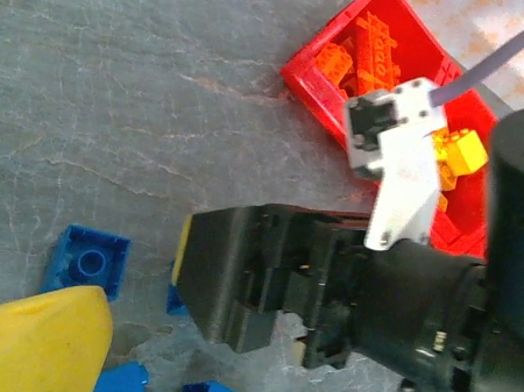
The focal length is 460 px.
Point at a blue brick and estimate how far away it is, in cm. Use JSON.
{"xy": [89, 256], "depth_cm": 23.2}
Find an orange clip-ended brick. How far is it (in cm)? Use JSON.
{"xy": [379, 72], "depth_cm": 45.3}
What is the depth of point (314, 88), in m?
0.388
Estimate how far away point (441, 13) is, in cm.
70.5
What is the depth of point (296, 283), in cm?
18.9
